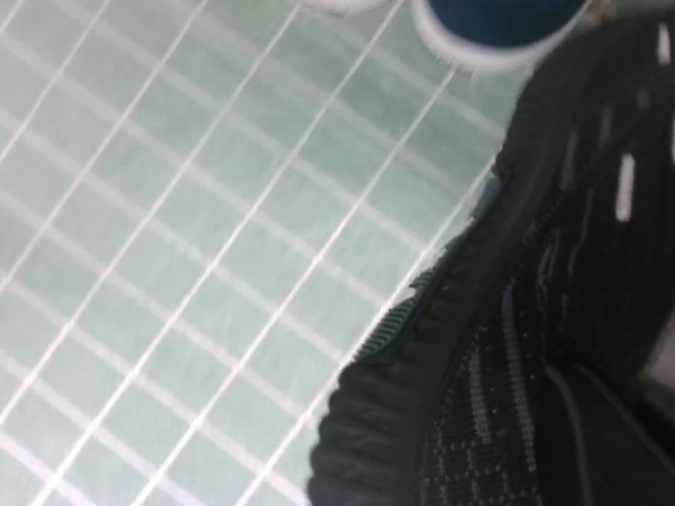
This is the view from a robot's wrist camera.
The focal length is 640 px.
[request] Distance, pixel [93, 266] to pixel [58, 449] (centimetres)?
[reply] 11.4
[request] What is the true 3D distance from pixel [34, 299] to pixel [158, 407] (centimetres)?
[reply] 10.4
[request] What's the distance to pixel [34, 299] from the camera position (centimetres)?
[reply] 39.4
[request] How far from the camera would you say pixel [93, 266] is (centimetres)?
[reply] 39.2
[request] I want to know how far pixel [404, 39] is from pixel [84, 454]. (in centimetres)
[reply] 31.5
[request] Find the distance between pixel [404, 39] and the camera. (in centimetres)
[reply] 37.5
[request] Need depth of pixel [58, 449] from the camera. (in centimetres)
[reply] 38.8
